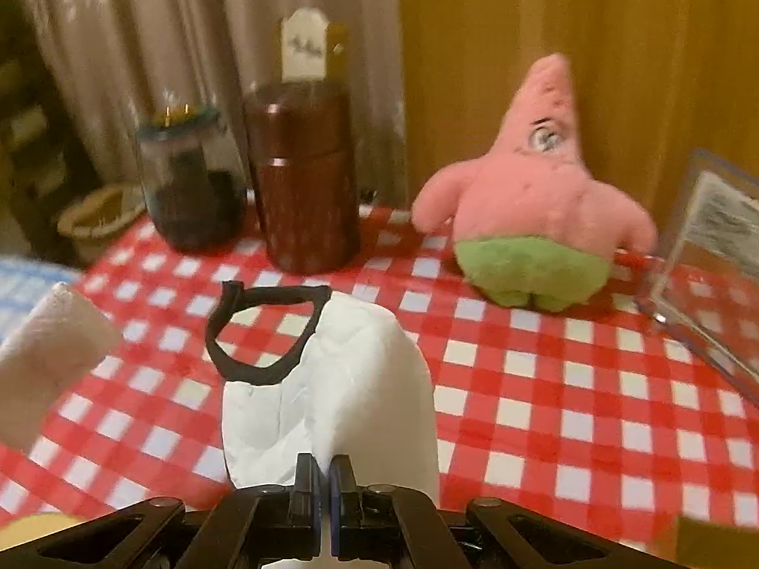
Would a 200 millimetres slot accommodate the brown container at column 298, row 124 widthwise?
Yes.
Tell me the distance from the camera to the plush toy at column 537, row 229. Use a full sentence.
The distance between the lens and the plush toy at column 537, row 229 is 374 millimetres.
